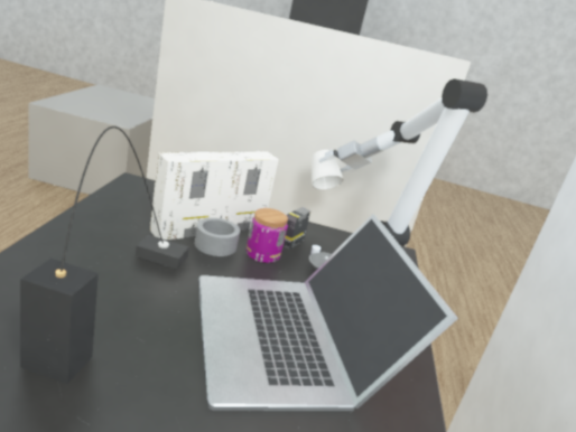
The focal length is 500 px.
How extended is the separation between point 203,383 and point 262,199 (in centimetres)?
57.9

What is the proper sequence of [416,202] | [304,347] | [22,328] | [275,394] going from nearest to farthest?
[22,328] → [275,394] → [304,347] → [416,202]

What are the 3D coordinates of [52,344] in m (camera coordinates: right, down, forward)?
(-0.329, 0.179, 0.692)

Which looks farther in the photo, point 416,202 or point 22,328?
point 416,202

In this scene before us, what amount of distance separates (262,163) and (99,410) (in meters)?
0.686

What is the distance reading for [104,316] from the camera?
0.867m

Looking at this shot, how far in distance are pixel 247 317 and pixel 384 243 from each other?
296mm

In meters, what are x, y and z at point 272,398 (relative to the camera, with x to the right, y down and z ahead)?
(-0.023, 0.279, 0.763)

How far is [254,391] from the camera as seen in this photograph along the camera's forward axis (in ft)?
2.523

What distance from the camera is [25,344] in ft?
2.308

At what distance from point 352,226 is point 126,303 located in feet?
2.886

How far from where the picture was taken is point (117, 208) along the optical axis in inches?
48.72

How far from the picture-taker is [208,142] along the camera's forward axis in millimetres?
1589

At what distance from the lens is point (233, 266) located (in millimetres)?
1107

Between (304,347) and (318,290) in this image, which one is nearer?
(304,347)

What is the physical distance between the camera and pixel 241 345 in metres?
0.858

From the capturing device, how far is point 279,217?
1.135m
